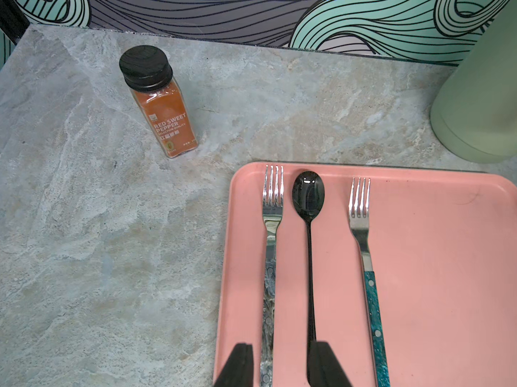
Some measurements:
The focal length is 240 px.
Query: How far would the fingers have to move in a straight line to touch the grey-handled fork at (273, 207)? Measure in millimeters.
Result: 199 mm
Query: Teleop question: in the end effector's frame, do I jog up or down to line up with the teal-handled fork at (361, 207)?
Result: Down
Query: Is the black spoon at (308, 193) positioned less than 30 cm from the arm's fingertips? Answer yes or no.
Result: Yes
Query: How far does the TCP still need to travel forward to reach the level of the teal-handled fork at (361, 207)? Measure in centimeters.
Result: 20.5 cm
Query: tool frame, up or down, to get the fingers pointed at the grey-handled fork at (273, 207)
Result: Down
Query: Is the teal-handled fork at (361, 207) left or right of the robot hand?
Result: Right
